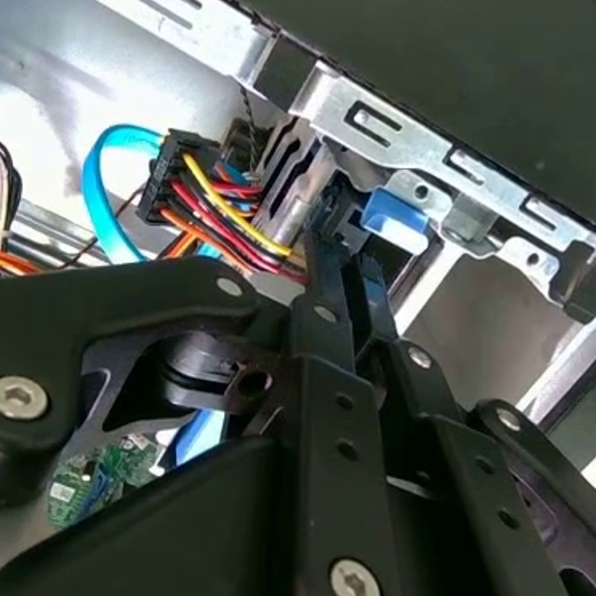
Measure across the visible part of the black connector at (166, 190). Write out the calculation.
Physical span ≈ 2.5 cm
Edge pixels: (147, 221), (199, 137)
Span in the image = sqrt((199 - 147)^2 + (221 - 137)^2) = 99 px
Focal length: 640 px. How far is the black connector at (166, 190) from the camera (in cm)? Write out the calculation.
Distance from the camera = focal length * physical span / span in the image = 640 * 2.5 / 99 = 16.2 cm
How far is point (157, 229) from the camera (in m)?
0.31
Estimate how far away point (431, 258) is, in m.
0.17
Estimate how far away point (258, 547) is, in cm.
7.2
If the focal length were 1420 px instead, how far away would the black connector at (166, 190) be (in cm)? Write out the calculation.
Distance from the camera = focal length * physical span / span in the image = 1420 * 2.5 / 99 = 35.9 cm
